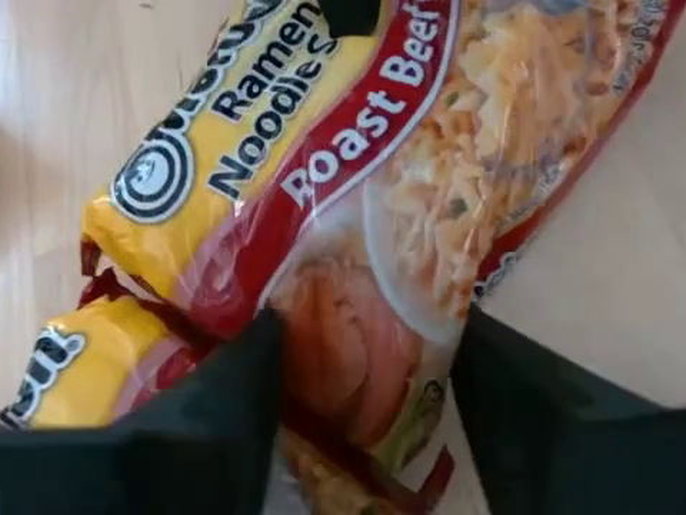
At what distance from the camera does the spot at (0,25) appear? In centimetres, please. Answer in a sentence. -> The spot at (0,25) has a depth from the camera of 16.9 centimetres.
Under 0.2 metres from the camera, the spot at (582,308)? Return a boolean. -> True
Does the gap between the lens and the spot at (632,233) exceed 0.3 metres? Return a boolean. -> False
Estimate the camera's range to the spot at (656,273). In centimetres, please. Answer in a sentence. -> The distance between the lens and the spot at (656,273) is 11.7 centimetres.
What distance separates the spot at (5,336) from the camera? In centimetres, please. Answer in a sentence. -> The spot at (5,336) has a depth from the camera of 14.4 centimetres.
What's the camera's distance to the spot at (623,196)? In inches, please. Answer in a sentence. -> The spot at (623,196) has a depth from the camera of 4.8 inches.
